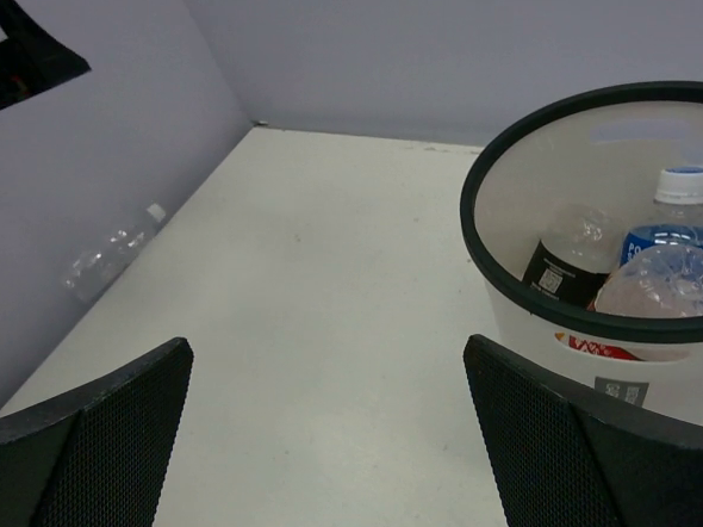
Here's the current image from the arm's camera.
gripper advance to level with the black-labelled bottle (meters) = 0.157
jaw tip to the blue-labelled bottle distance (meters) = 0.301
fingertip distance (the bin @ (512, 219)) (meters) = 0.259
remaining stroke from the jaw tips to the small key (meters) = no small key in this image
